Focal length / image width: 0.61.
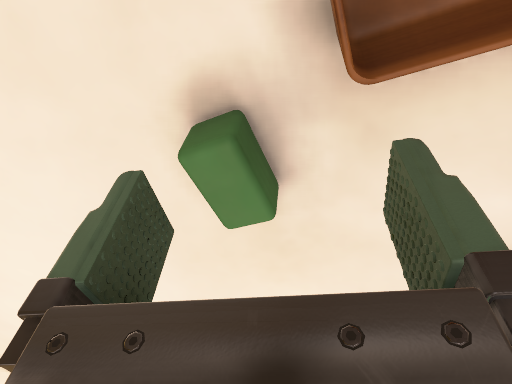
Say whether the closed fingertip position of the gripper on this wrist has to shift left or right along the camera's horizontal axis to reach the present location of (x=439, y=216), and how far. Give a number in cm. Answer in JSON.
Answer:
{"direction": "right", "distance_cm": 4.4}

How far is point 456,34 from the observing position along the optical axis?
0.130 m

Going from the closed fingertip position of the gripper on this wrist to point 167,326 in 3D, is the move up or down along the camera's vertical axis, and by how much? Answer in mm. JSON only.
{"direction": "down", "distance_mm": 28}

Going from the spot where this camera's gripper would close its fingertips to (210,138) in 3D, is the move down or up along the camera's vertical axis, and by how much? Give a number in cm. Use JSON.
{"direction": "up", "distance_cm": 3.1}

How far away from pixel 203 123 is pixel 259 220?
7.3cm

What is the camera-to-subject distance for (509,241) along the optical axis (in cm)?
25.1

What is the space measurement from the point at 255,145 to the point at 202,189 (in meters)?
0.044

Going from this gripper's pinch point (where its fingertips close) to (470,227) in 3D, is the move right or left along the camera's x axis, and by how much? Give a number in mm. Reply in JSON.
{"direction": "right", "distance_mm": 48}

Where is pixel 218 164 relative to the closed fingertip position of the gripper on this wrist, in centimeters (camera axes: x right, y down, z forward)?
(-2.6, -1.6, 5.2)

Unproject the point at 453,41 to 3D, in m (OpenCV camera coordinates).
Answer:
(0.079, -0.060, 0.126)

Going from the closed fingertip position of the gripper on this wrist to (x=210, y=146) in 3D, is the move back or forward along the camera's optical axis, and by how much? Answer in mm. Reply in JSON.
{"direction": "forward", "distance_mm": 46}

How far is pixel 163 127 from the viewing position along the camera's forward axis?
218 millimetres

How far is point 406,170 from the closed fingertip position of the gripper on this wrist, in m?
0.054

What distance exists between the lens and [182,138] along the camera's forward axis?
0.730ft

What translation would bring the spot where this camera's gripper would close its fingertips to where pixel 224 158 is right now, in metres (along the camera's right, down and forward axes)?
(-0.023, -0.019, 0.049)

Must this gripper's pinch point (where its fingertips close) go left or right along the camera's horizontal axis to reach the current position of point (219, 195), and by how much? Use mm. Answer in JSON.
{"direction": "left", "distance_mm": 28}

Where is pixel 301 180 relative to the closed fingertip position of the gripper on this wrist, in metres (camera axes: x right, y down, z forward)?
(0.029, -0.009, 0.104)

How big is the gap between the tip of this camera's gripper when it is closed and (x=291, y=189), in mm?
113

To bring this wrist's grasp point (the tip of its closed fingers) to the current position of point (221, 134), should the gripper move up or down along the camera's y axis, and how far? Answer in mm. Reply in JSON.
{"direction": "up", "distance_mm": 32}

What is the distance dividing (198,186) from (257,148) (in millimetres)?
46
